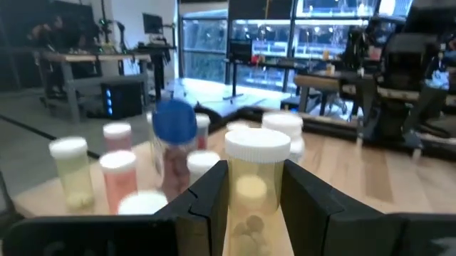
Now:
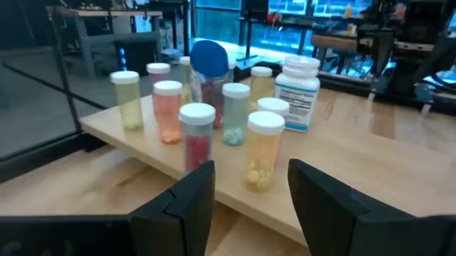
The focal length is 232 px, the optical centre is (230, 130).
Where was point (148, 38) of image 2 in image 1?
[135, 80]
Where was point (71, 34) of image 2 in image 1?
[57, 78]
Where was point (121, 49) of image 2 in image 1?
[107, 91]
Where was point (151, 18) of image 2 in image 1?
[139, 61]
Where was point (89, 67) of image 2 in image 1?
[73, 110]
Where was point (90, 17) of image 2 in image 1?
[78, 61]
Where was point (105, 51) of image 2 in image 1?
[91, 93]
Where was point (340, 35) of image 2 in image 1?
[321, 74]
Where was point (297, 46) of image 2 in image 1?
[281, 84]
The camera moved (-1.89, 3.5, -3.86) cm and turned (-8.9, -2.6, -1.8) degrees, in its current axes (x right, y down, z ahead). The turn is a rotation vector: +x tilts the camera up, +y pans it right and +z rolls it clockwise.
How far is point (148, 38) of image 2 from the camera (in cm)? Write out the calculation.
In image 1: (135, 80)
Lens distortion: small
Corrected for the turn = (135, 80) rotated by (8.9, 2.6, 1.8) degrees = (145, 39)
Shift in x = 145 - 148 = -3 px, too small to triangulate
Depth ≈ 305.3 cm
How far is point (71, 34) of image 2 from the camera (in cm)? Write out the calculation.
In image 1: (57, 78)
Lens distortion: small
Corrected for the turn = (57, 78) rotated by (8.9, 2.6, 1.8) degrees = (67, 35)
Shift in x = 67 - 71 = -4 px, too small to triangulate
Depth ≈ 274.8 cm
